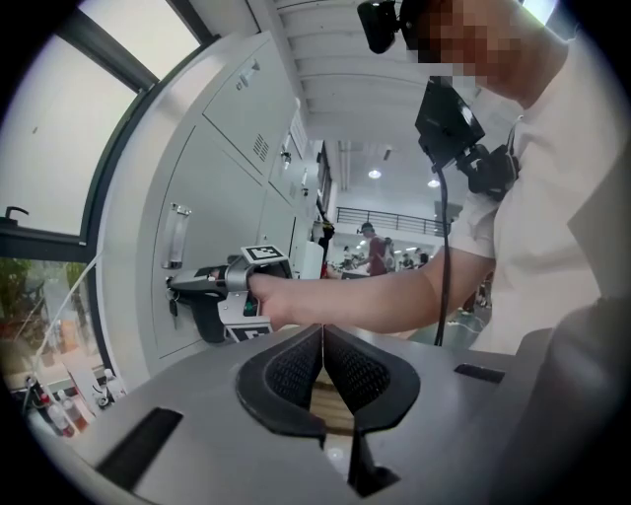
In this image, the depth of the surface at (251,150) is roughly 0.352 m.
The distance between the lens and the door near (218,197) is 0.282 m.
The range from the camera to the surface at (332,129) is 1.465 m.
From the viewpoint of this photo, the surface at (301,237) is 0.890 m away.
